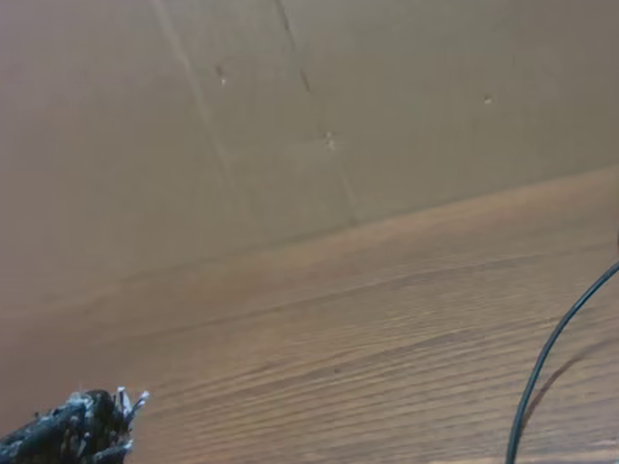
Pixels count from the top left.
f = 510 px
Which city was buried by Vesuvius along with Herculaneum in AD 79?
Pompeii was buried by the eruption of Vesuvius in AD 79.

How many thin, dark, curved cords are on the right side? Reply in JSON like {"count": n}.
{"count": 1}

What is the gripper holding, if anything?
Nothing that can be seen.

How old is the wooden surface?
Can't tell from the photo.

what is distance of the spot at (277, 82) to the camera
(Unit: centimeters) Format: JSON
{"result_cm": 60.6}

